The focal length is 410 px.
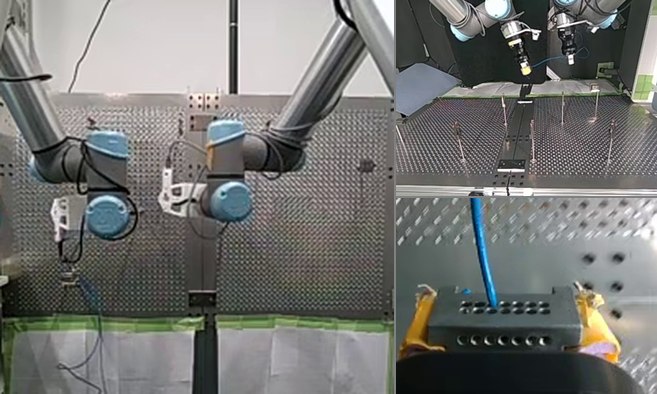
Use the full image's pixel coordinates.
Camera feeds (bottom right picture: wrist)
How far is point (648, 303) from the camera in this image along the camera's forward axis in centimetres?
45.7

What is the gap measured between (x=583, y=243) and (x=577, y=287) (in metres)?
0.048

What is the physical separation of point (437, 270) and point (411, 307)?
0.053 metres

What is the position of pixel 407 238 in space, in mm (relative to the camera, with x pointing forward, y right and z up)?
(442, -130, 63)

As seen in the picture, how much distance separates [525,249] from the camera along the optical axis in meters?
0.445

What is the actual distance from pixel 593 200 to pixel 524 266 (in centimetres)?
10.1

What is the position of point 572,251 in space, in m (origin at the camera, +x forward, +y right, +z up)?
(0.445, 0.049, 0.048)

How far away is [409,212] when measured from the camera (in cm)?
43.8

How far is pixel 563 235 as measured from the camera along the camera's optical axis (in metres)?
0.442

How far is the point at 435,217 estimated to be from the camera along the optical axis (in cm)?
43.9

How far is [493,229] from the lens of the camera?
0.442m

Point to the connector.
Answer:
(500,318)

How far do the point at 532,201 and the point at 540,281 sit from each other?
0.087 metres

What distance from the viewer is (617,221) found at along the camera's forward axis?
439 millimetres

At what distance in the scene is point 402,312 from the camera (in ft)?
1.512
